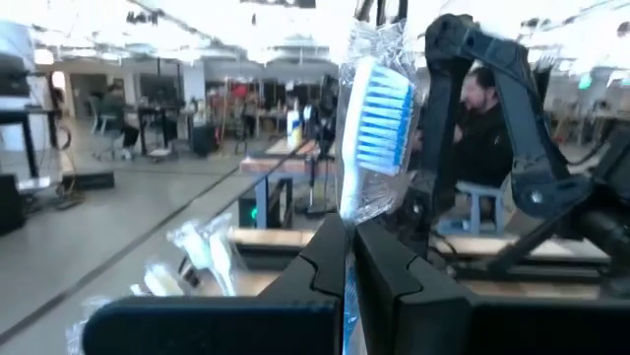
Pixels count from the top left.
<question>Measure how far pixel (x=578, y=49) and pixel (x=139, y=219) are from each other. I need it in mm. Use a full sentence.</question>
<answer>The distance from pixel (x=578, y=49) to pixel (x=139, y=219) is 4745 mm.</answer>
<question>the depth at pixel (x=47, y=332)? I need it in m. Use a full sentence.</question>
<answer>Relative to the camera, pixel (x=47, y=332) sits at a depth of 1.592 m.</answer>
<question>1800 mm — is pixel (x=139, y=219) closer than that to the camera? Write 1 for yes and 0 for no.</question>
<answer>0</answer>
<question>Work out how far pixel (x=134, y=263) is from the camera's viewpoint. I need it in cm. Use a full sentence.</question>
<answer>Pixel (x=134, y=263) has a depth from the camera of 222.3 cm.</answer>
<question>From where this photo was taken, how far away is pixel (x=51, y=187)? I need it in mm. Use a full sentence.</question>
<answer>The depth of pixel (x=51, y=187) is 3375 mm.</answer>
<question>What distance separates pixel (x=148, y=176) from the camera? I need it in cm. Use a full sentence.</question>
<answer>From where the picture was taken, pixel (x=148, y=176) is about 429.3 cm away.</answer>
